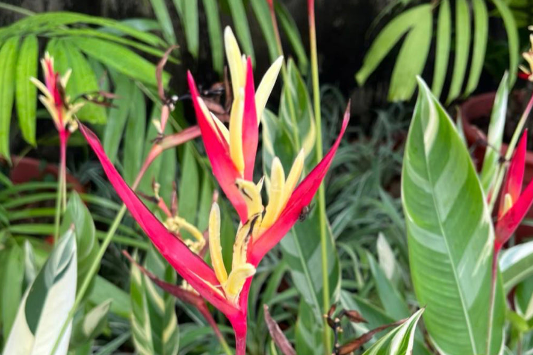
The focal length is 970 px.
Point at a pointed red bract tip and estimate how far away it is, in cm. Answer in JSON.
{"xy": [297, 201], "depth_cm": 39.7}
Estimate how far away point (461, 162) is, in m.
0.60
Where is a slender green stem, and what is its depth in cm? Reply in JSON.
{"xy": [319, 157], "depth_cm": 63.7}
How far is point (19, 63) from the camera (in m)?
0.75
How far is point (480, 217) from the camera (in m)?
0.60
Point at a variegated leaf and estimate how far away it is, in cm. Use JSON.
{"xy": [449, 234], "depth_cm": 61.2}
